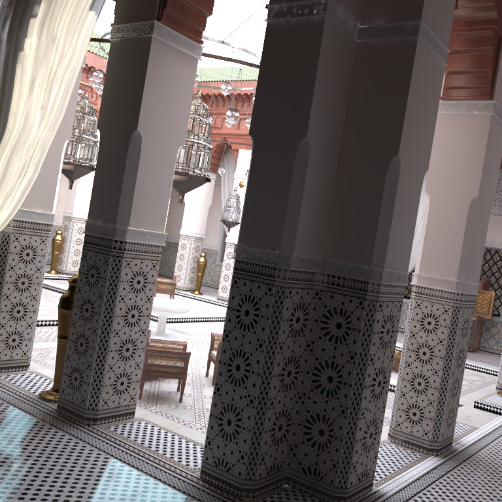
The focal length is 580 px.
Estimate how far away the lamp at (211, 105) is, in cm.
538.3
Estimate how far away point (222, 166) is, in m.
6.104
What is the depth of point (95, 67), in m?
4.516
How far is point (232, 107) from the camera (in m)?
3.200
